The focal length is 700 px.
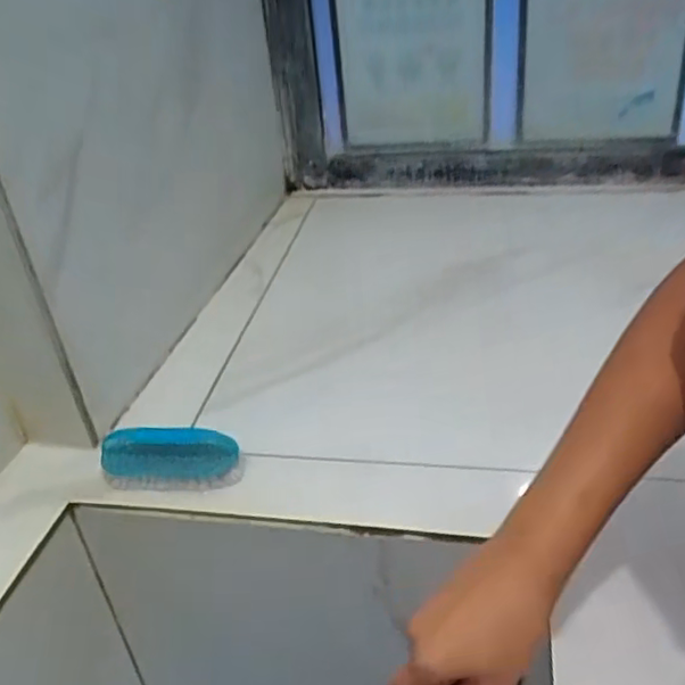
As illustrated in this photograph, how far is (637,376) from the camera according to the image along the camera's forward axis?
1.343 feet

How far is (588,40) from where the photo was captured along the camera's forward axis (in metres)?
1.069

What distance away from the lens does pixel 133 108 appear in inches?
34.70

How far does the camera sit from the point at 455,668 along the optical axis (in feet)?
1.250

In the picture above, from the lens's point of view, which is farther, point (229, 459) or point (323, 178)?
point (323, 178)

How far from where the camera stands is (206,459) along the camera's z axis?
0.608 metres

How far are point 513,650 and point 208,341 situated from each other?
1.864ft

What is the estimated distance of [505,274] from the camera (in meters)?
0.903

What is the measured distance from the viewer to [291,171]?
3.749 ft

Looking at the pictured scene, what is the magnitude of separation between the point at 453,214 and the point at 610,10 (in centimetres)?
39.0

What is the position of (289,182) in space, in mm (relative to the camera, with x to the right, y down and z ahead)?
(-87, -262, 1141)

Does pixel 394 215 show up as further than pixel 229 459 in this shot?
Yes

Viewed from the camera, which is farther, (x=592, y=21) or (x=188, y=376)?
(x=592, y=21)

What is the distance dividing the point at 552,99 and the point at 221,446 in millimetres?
876

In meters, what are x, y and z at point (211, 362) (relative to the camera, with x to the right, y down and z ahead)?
(-0.164, 0.025, 0.872)

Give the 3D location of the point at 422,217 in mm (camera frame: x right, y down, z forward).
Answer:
(120, -186, 1041)

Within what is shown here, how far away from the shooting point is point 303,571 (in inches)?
27.86

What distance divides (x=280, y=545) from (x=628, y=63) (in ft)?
3.155

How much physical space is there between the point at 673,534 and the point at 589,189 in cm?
66.6

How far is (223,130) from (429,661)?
870 mm

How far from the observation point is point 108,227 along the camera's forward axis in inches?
39.55

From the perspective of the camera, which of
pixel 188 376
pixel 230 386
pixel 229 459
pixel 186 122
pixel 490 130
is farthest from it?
pixel 490 130

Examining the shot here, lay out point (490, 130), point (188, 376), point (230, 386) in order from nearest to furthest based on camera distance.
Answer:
point (230, 386)
point (188, 376)
point (490, 130)
